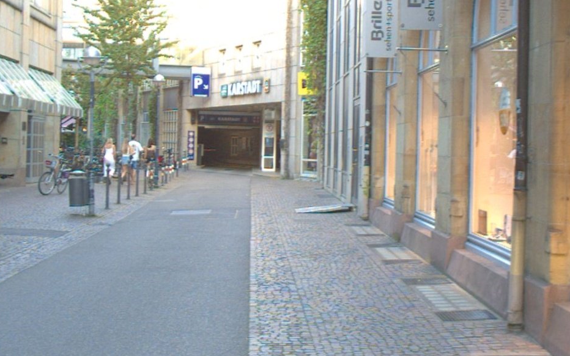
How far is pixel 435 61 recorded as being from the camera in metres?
14.2

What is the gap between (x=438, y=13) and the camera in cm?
1173

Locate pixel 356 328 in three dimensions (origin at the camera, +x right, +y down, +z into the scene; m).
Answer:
(0.59, 1.18, 8.20)

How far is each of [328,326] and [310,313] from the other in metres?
0.66

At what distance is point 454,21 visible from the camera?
11.5 metres

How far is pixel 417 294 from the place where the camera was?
32.6 ft

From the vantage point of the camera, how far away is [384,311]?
29.4 feet

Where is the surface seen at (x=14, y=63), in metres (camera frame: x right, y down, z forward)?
(-8.49, -3.41, 30.70)

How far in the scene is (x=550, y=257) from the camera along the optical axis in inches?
302

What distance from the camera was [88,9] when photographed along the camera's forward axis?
40.2 metres

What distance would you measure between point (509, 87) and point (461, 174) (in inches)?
43.4

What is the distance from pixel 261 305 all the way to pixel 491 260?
2400 mm

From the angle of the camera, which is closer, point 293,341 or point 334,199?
point 293,341

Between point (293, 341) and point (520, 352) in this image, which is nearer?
point (520, 352)

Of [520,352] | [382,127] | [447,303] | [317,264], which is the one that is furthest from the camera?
[382,127]

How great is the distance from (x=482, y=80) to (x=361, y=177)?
9.62 metres

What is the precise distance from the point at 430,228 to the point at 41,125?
970 inches

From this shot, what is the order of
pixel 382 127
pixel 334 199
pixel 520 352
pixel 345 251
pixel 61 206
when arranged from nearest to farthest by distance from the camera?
1. pixel 520 352
2. pixel 345 251
3. pixel 382 127
4. pixel 61 206
5. pixel 334 199

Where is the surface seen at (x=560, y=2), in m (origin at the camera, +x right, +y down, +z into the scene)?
(2.08, -1.26, 7.43)

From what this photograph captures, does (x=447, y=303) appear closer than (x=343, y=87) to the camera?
Yes

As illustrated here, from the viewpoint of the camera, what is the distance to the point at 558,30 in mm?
7484

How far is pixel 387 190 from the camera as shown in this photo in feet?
62.5

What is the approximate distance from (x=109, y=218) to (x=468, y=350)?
14.7 m
